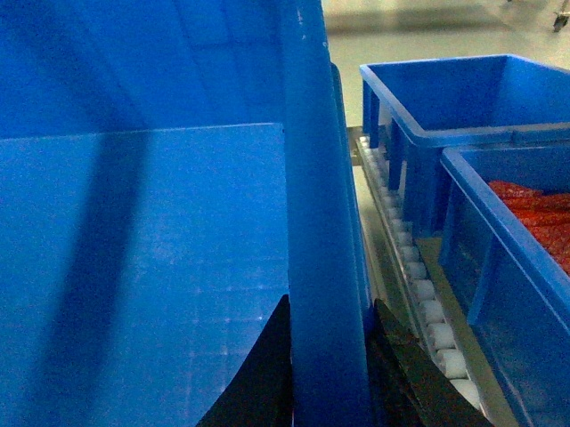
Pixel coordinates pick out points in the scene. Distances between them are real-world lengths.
As the crow flies, the point at (x=146, y=209) to the point at (x=163, y=355) is 111 millimetres.
Looking through the camera, the point at (x=79, y=39) is about 222 millimetres away.
Behind the point at (x=165, y=353), at a greater camera distance, sits the point at (x=146, y=209), by 50 millimetres.
The distance from the camera to the point at (x=226, y=238) comes out to 263 millimetres.
Along the depth axis, the point at (x=372, y=105) lies beyond the point at (x=163, y=355) by 434 millimetres.
The camera is separated from the point at (x=55, y=295) by 249 millimetres.
